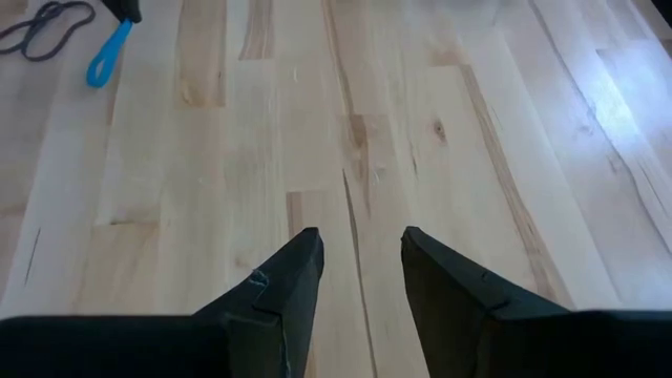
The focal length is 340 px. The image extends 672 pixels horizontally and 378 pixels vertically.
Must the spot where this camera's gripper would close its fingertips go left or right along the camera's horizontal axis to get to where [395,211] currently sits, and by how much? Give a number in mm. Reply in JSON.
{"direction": "right", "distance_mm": 34}

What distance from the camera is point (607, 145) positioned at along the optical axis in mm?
283

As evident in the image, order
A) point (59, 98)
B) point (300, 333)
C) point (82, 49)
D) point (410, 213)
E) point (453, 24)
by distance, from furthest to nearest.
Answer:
point (453, 24), point (82, 49), point (59, 98), point (410, 213), point (300, 333)

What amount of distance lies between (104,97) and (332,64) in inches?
7.43

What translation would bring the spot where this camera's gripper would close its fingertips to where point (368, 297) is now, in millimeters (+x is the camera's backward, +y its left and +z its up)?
(-112, -11, -53)

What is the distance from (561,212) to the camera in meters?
0.26

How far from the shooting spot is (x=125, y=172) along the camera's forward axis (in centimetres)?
24.7

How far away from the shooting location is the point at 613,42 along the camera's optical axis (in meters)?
0.33

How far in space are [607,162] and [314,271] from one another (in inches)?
11.75

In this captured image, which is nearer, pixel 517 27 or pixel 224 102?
pixel 224 102

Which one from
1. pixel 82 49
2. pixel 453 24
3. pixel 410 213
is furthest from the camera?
pixel 453 24

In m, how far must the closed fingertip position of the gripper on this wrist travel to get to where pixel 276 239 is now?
0.14

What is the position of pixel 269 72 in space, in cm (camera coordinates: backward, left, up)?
(-29.3, 5.6, 9.7)

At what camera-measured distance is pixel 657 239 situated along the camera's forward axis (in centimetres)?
25.0

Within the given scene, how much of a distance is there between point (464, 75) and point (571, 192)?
0.13 m

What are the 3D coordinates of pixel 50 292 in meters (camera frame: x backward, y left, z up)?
(-0.211, 0.176, -0.066)

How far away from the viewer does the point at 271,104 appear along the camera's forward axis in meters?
0.28

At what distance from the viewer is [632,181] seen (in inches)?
10.64

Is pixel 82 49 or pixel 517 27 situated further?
pixel 517 27

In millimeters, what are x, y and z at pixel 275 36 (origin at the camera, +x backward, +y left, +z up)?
(-311, 53, 137)

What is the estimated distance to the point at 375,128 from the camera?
0.905 ft

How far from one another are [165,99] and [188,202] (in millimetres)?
95

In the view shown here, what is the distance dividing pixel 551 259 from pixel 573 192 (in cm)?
6.1

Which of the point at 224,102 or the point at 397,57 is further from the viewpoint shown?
the point at 397,57

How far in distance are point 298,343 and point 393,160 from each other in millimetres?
207

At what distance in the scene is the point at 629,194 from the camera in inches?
10.41

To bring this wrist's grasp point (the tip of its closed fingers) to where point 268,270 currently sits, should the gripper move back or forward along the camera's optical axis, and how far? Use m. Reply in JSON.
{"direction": "back", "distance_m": 0.034}
